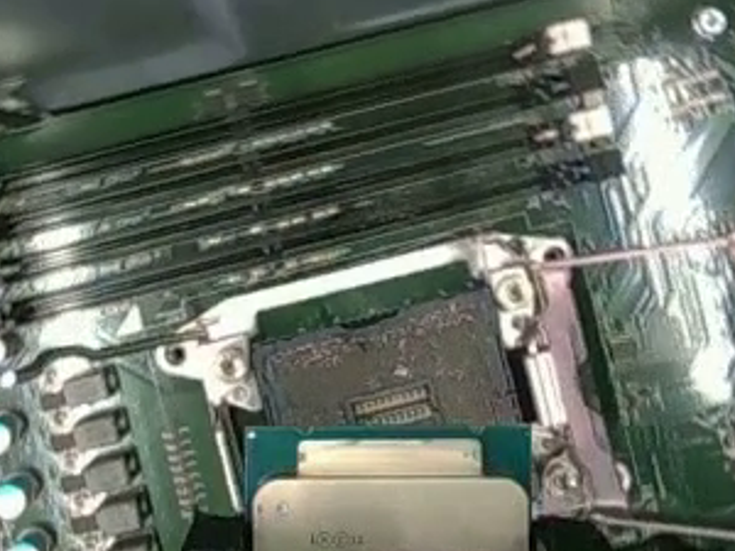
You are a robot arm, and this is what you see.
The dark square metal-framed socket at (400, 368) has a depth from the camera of 23.6cm.
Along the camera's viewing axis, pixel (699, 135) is 24.1cm out.
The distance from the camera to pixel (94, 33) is 17.1cm.
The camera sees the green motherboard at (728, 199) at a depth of 24.2cm.
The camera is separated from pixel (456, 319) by 23.6cm.
